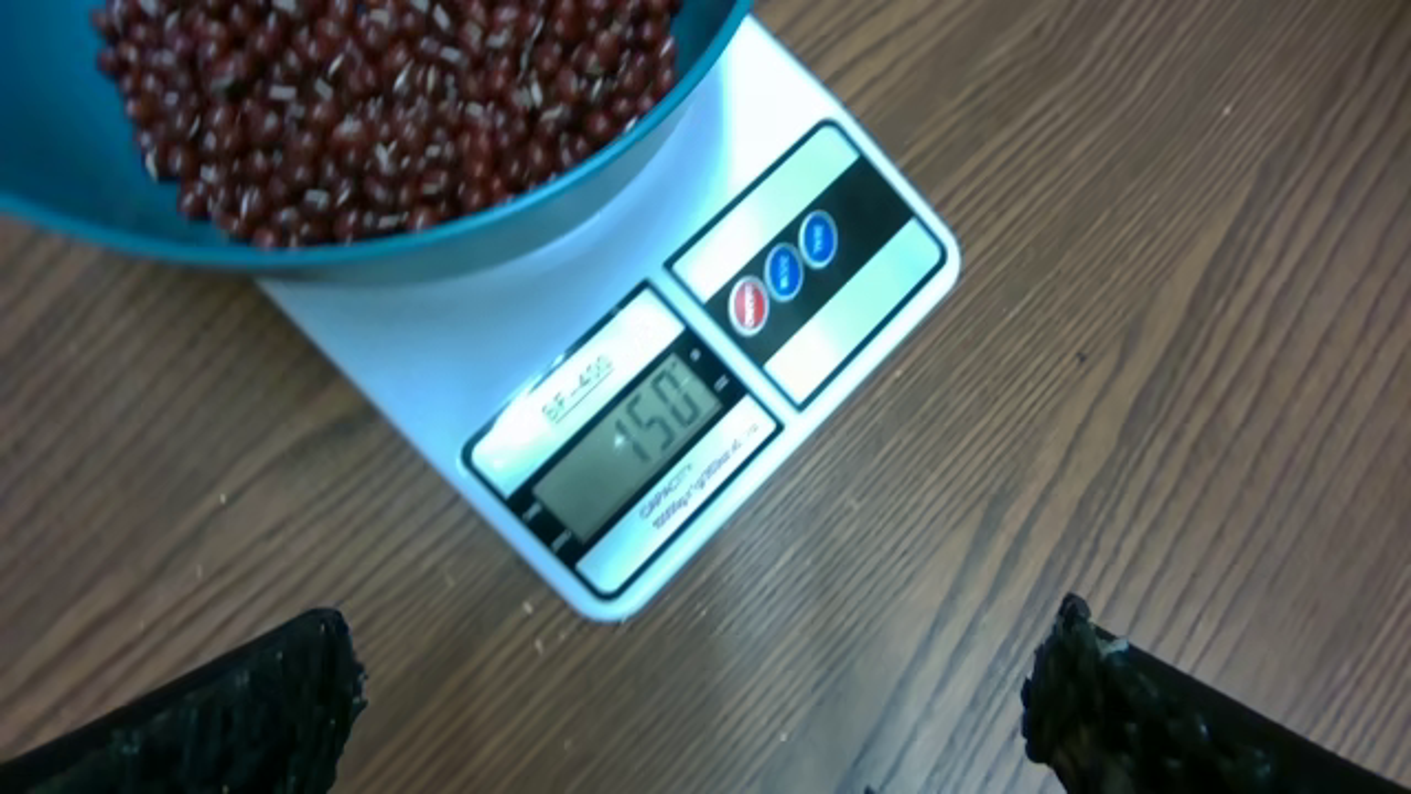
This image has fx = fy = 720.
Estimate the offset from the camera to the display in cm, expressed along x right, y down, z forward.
(-2.3, 1.4, 19.1)
